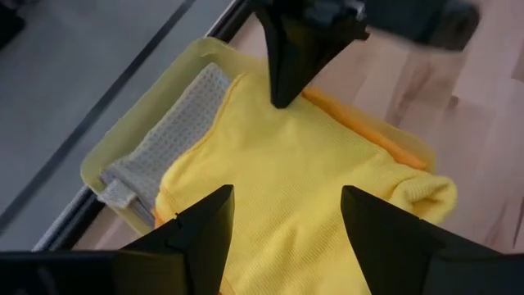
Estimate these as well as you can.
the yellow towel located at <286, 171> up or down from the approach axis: down
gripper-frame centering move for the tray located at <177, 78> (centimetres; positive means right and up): [-11, 3]
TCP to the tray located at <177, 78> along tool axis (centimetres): 20
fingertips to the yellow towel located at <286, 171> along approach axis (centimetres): 10
